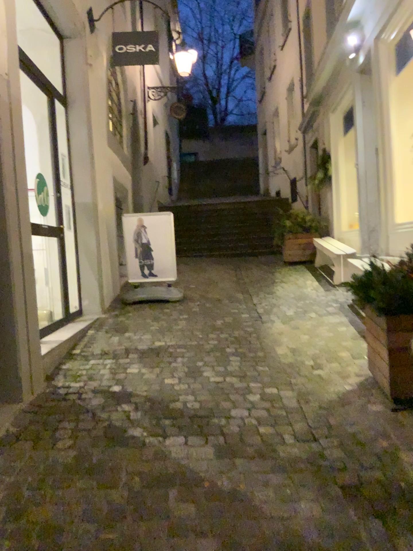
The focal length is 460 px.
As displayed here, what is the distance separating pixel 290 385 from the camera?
10.1ft

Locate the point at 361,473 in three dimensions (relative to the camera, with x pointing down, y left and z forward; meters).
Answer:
(0.92, -0.70, 2.06)

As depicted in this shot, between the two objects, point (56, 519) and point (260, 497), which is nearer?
point (56, 519)

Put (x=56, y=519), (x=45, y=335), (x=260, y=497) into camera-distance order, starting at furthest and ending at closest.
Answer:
1. (x=45, y=335)
2. (x=260, y=497)
3. (x=56, y=519)

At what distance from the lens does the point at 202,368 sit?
3447 millimetres

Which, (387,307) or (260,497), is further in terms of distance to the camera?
(387,307)

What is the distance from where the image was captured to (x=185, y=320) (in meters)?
4.82

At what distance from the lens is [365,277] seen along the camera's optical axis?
8.81 ft

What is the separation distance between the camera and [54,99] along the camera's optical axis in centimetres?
461

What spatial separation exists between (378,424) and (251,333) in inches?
75.2

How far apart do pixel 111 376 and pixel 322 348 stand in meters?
1.68

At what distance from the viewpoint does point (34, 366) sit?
3.00 m

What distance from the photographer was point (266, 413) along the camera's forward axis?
8.82 feet

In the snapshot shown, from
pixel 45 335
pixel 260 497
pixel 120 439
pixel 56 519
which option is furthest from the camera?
pixel 45 335

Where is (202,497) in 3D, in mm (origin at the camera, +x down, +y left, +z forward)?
(962, 14, 1932)

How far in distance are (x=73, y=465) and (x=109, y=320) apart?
2.74m

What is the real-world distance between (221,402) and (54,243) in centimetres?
251

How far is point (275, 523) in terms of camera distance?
177 centimetres

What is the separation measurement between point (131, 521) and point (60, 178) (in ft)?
12.1

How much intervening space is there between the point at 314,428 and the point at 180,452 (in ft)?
2.44

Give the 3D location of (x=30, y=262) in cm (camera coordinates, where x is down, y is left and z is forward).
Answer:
(-5, 116, 303)

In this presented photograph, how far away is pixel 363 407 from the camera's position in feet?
8.71

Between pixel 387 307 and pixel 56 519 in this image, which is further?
pixel 387 307
